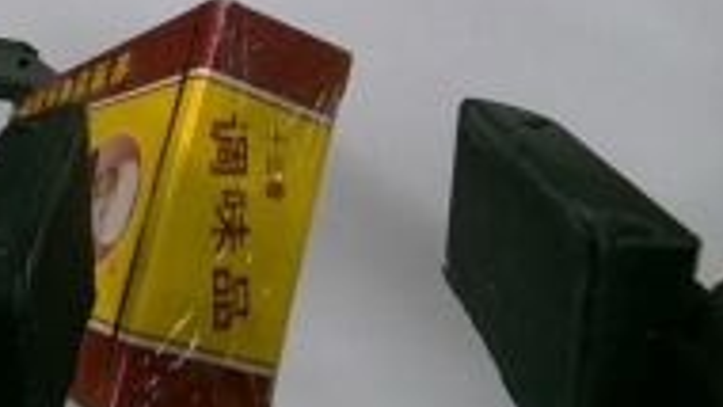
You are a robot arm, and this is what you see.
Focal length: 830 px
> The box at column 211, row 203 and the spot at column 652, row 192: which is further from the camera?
the spot at column 652, row 192
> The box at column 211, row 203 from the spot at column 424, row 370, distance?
8.2 in
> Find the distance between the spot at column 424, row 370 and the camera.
12.9 in
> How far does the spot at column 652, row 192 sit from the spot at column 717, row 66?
2.3 in
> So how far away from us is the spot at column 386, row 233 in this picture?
13.8 in
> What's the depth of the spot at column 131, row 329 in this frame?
5.1 in
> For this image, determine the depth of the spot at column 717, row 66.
13.6 in
